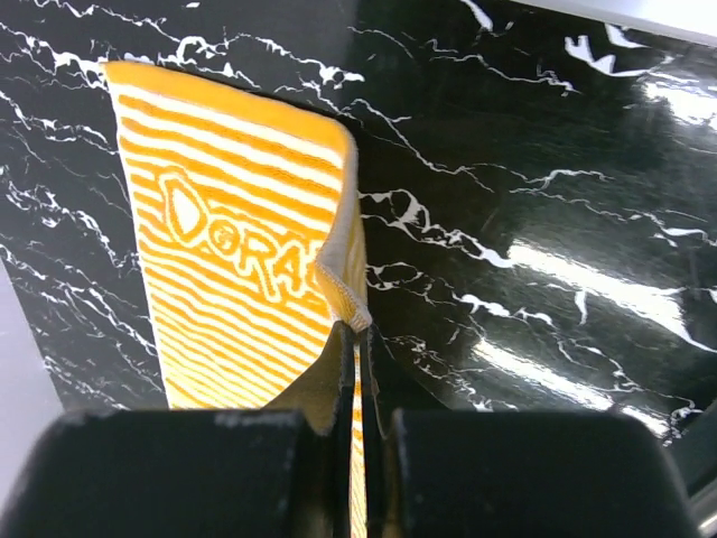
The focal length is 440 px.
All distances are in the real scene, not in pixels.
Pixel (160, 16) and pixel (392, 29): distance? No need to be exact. About 6 inches, straight-line.
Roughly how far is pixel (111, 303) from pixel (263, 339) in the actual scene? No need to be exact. It comes to 9 inches.
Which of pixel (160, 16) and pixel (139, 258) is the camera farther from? The more distant is pixel (139, 258).
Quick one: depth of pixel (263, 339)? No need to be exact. I'd say 15 inches.
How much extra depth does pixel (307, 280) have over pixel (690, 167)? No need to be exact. Close to 5 inches.
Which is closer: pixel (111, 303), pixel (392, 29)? Pixel (392, 29), by the look of it.
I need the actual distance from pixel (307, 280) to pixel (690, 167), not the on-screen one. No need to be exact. That's roughly 9 inches.
